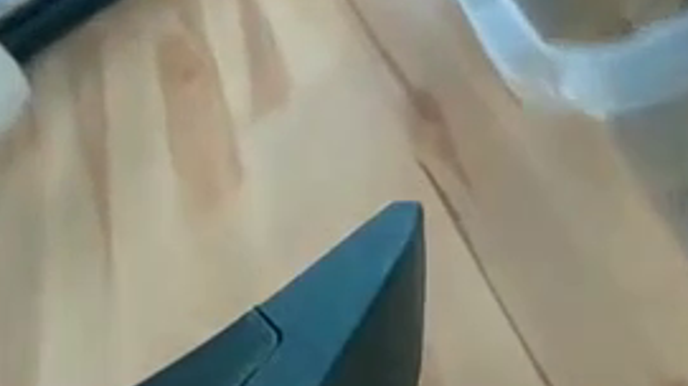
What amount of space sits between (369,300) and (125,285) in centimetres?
41.6

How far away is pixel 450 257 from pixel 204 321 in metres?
0.131

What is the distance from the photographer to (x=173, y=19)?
66.7 centimetres

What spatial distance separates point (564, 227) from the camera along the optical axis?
0.335 metres

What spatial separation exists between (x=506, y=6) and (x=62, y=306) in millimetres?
370

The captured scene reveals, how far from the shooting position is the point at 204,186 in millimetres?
496

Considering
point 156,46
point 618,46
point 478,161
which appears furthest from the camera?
point 156,46

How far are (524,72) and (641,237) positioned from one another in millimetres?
158

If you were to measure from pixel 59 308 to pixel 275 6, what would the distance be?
241 mm

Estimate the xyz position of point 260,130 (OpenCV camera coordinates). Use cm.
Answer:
(-4.7, -3.7, 50.3)

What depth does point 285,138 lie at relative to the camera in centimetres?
48.3

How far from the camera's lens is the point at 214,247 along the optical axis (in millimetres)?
455

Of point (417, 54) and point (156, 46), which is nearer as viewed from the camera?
point (417, 54)

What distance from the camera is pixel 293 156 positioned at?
46.9 centimetres

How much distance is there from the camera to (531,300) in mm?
322

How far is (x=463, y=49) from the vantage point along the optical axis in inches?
17.57

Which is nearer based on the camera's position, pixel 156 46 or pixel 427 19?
pixel 427 19

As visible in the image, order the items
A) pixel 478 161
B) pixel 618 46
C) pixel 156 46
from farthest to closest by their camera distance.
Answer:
pixel 156 46 > pixel 478 161 > pixel 618 46

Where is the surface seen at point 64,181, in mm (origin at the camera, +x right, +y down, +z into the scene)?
(-179, -9, 587)

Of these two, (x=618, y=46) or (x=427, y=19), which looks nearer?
(x=618, y=46)

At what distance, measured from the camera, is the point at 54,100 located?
67.8 cm

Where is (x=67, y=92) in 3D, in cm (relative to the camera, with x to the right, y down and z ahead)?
(-20.7, -7.8, 67.5)

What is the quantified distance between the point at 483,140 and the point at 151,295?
192 mm
